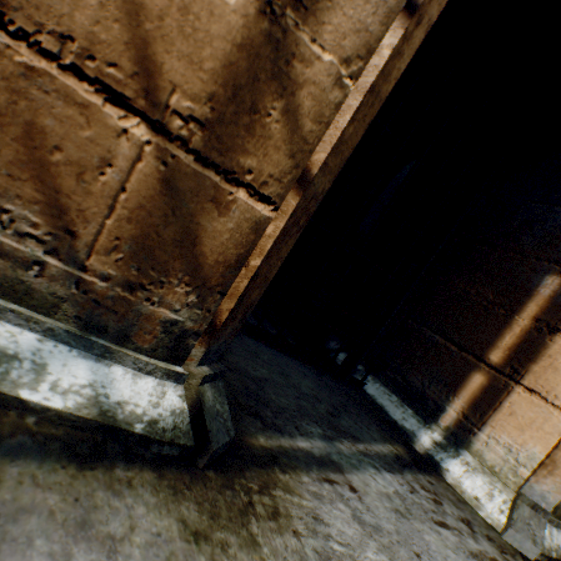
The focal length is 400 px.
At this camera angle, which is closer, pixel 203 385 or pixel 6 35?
pixel 6 35

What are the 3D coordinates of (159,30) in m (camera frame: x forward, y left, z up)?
(0.73, 0.22, 0.44)

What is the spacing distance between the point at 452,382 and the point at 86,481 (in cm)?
222

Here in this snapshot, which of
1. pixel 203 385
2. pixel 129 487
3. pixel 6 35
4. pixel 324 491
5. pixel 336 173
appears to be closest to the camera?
pixel 6 35

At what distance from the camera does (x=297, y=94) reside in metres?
0.86

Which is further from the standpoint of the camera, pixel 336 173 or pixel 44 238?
pixel 336 173

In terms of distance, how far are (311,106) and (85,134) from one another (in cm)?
46

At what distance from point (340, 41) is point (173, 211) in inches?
19.0

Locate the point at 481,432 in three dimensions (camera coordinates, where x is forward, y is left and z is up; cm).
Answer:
(215, -106, -82)

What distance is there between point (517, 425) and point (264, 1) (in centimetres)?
214

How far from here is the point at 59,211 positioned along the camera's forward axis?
0.75 meters

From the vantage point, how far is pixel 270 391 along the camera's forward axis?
5.65 feet

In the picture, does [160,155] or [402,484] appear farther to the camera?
[402,484]

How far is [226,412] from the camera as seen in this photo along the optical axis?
1.05 m

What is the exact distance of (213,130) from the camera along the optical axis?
0.82 m

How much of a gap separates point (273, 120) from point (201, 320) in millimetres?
466

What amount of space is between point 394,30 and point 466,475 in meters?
2.02

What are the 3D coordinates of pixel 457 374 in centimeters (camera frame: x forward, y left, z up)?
(242, -104, -57)

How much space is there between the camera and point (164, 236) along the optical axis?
0.84 m

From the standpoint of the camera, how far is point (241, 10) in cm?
78

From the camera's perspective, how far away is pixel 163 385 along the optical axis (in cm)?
92

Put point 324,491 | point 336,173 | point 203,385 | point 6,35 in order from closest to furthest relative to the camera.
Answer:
point 6,35 < point 203,385 < point 336,173 < point 324,491

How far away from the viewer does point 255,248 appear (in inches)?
37.2
